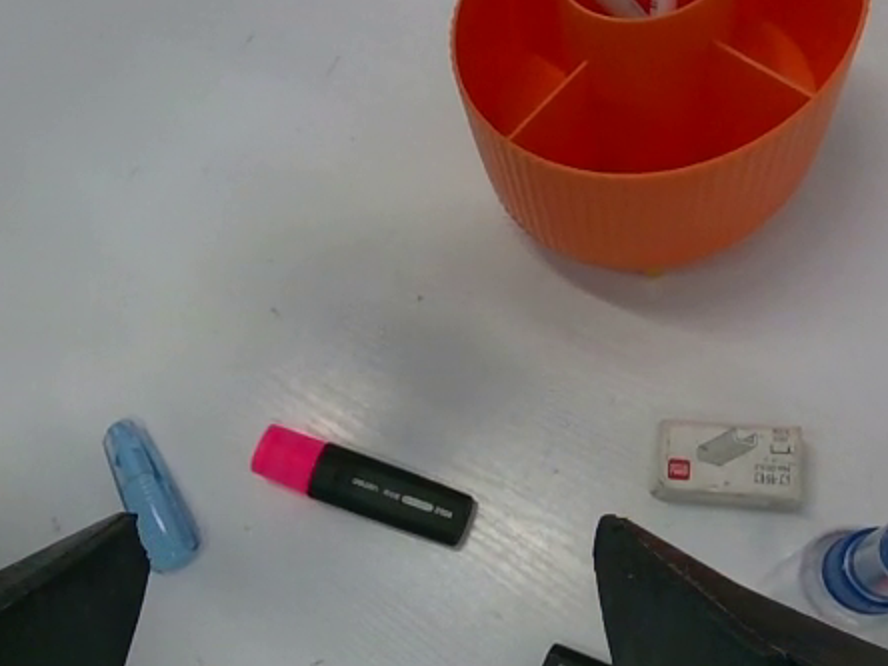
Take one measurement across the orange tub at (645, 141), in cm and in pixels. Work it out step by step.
Physical span ≈ 9.8 cm
Edges: (661, 17), (661, 269)
Apparent span = 269 - 17 = 252 px
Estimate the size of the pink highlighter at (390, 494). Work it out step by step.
Physical span ≈ 10.6 cm
Edges: (258, 447), (469, 523)
Apparent span = √((469 - 258)² + (523 - 447)²) = 224 px
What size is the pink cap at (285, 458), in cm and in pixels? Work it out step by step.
Physical span ≈ 2.5 cm
Edges: (276, 483), (295, 433)
Apparent span = √((295 - 276)² + (483 - 433)²) = 53 px
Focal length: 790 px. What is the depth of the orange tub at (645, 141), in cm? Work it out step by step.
Depth = focal length · physical span / apparent span = 790 · 9.8 / 252 = 30.7 cm
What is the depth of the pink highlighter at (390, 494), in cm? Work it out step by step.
Depth = focal length · physical span / apparent span = 790 · 10.6 / 224 = 37.4 cm
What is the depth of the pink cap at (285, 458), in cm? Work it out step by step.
Depth = focal length · physical span / apparent span = 790 · 2.5 / 53 = 37.3 cm
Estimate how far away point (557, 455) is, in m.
0.345
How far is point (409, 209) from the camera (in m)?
0.402
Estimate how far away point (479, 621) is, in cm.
33.4
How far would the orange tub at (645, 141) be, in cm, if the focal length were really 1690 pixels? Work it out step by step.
Depth = focal length · physical span / apparent span = 1690 · 9.8 / 252 = 65.7 cm
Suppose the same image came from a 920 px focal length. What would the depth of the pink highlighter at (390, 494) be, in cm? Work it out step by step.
Depth = focal length · physical span / apparent span = 920 · 10.6 / 224 = 43.5 cm
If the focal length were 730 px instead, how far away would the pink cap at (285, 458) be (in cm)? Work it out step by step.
Depth = focal length · physical span / apparent span = 730 · 2.5 / 53 = 34.4 cm
